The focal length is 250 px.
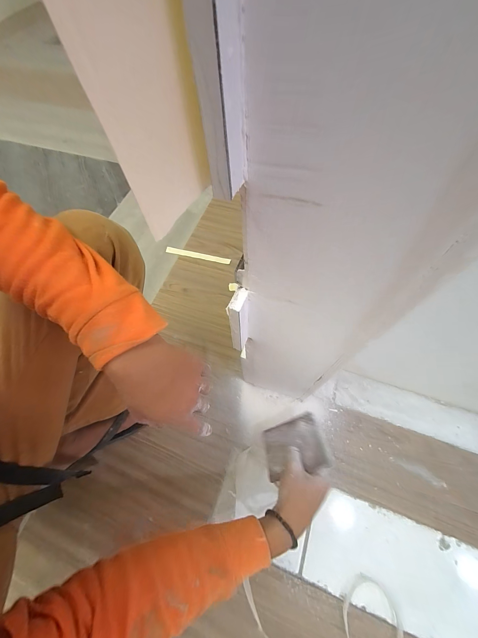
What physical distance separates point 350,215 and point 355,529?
57.3 centimetres

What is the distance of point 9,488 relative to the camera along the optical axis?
339 millimetres

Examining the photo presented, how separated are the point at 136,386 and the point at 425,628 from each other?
0.608m

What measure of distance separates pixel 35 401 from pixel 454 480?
0.726 metres

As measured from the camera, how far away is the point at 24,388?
12.60 inches

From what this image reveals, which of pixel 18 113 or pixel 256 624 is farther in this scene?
pixel 18 113

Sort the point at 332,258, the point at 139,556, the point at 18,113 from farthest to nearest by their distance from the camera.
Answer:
the point at 18,113 > the point at 139,556 > the point at 332,258

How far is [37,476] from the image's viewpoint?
1.196ft

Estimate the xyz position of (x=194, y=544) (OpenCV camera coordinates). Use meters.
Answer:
(-0.053, 0.264, 0.291)

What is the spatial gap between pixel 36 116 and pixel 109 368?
61.97 inches

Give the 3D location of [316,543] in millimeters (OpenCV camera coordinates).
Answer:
(141, 408, 449)

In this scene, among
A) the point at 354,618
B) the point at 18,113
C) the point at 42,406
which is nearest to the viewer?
the point at 42,406

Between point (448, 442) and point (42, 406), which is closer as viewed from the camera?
point (42, 406)

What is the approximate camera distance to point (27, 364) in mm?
314

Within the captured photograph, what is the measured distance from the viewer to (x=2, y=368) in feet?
1.035

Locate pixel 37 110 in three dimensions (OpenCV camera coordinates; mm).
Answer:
(-945, -977, 1162)

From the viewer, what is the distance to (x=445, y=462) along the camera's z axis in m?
0.488

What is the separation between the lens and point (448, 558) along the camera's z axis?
0.431 metres

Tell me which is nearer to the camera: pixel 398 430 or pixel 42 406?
pixel 42 406

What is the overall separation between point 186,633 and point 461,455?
59.2cm

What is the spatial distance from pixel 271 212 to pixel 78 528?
652 mm

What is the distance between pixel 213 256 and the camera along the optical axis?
0.739m

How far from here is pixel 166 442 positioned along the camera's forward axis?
532mm
